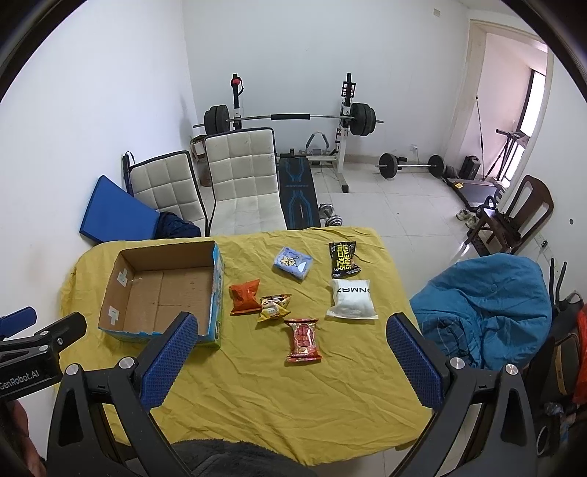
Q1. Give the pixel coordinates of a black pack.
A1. 343,259

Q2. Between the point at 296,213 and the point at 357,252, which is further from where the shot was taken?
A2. The point at 296,213

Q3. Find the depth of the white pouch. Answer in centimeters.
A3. 52.4 cm

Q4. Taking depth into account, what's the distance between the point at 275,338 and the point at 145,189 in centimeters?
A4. 104.4 cm

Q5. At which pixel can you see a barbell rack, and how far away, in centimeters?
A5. 290,117, 169.7 cm

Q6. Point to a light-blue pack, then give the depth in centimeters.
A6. 292,262, 62.0 cm

